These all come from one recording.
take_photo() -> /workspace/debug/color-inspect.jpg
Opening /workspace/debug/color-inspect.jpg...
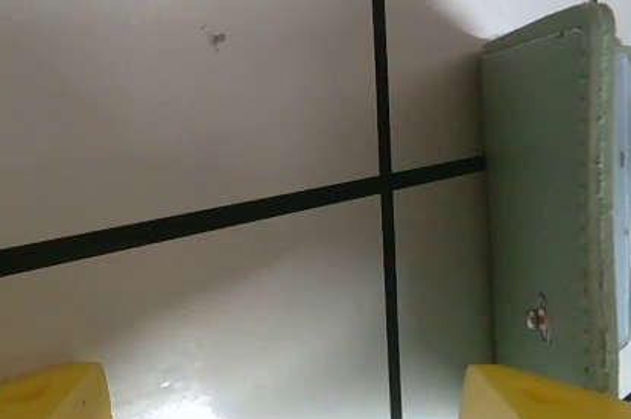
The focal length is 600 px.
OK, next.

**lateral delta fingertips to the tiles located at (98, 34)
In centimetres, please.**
2.9 centimeters to the left

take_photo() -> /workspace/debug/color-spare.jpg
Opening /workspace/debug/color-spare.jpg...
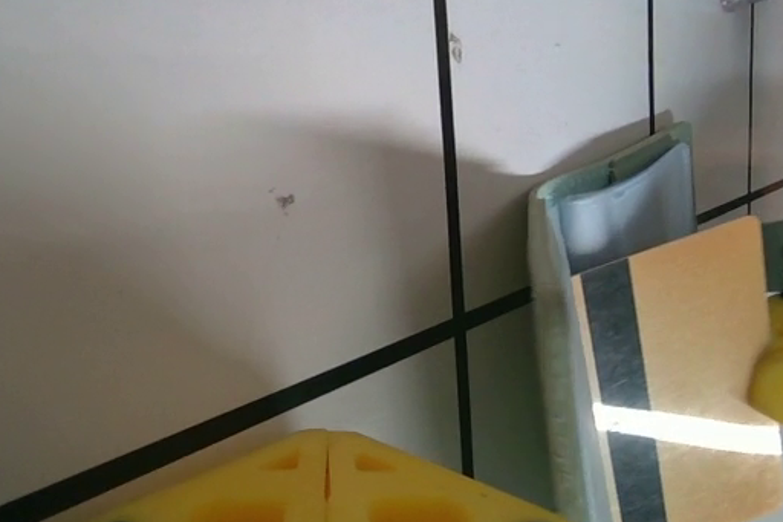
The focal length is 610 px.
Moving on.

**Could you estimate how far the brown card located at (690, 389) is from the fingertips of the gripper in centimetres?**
10.4 centimeters

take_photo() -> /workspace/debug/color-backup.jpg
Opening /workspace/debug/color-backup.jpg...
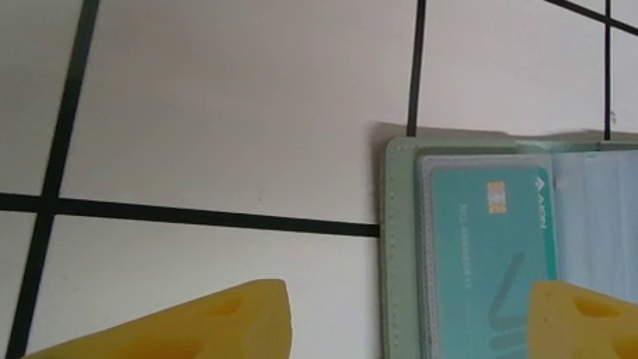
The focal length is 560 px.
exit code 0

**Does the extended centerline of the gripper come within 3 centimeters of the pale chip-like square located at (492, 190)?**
no

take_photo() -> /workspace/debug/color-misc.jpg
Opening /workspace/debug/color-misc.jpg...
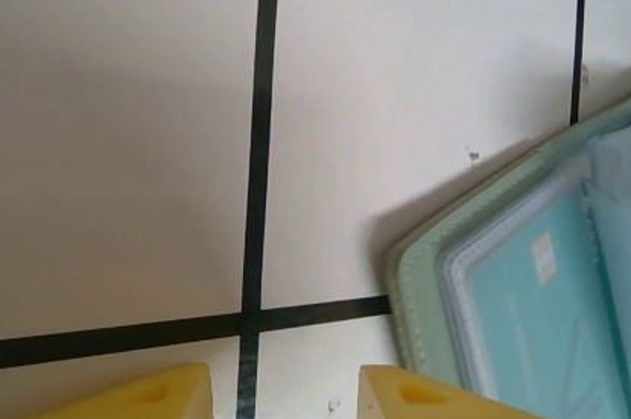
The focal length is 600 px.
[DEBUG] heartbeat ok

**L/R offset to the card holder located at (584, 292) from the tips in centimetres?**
7.6 centimeters to the right

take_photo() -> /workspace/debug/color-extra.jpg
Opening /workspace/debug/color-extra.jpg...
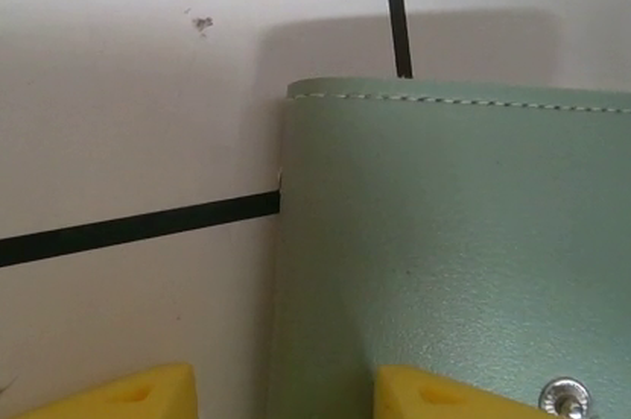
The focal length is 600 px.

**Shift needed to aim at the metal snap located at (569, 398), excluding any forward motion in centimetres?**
4.7 centimeters to the right, then 0.4 centimeters down

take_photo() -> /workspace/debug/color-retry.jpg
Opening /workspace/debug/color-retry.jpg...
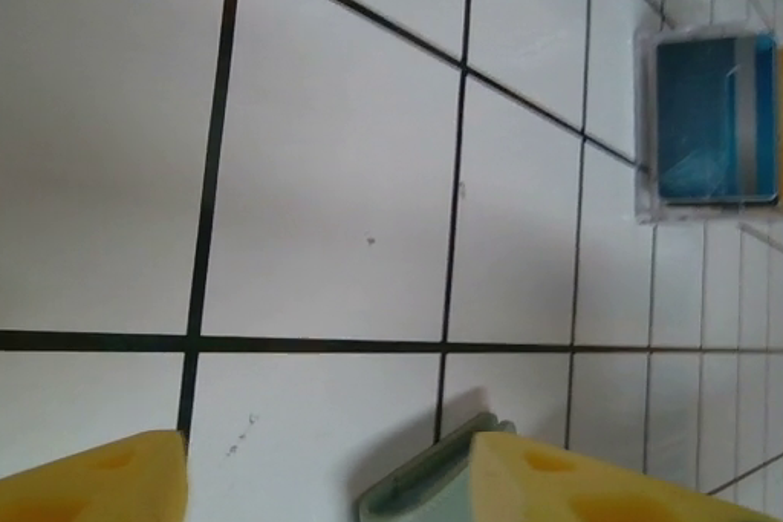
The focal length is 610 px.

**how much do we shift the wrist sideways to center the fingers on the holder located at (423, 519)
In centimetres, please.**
2.8 centimeters to the right

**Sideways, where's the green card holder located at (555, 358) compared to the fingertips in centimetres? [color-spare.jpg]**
5.2 centimeters to the right

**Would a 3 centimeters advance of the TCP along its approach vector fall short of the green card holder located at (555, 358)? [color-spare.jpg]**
yes

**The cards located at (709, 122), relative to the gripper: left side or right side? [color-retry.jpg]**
right

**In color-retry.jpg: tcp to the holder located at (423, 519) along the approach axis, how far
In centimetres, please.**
5.3 centimeters

